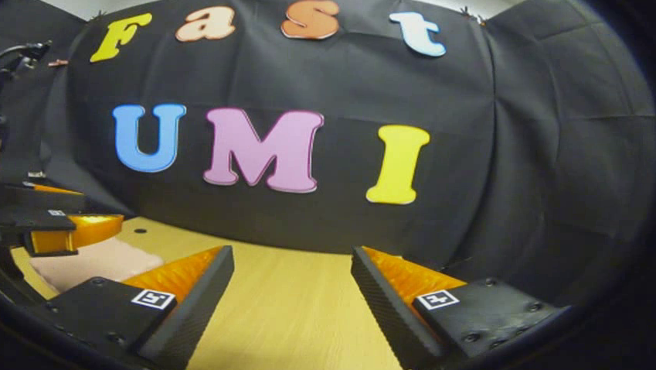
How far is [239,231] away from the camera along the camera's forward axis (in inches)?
31.03

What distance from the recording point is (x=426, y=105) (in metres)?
0.648

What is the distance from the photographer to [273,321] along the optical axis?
1.397 ft

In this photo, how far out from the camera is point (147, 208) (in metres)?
0.766

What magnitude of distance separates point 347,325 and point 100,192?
1108mm

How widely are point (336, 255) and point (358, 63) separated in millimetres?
729

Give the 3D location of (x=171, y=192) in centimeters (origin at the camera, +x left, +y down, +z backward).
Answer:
(58.3, 4.1, -73.6)

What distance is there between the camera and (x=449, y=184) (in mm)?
732

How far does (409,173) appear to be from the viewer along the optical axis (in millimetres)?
718

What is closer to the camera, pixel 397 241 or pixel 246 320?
pixel 246 320

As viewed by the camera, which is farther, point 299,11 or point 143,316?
point 299,11

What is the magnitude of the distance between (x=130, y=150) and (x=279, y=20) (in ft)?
2.609

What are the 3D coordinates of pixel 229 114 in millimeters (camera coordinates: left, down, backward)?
(298, -246, -643)

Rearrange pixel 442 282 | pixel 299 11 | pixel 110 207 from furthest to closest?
pixel 110 207
pixel 299 11
pixel 442 282

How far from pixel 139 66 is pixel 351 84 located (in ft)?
2.709

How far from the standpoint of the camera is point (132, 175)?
71.3 cm

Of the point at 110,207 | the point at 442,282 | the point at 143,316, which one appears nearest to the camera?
the point at 143,316

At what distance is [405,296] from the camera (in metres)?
0.091

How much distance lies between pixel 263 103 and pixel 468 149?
0.707m

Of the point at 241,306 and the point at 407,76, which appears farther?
the point at 407,76

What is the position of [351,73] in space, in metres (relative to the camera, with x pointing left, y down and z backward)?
(-0.082, -0.369, -0.617)

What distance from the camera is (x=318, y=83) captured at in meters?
0.626

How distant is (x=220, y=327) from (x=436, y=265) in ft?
2.766
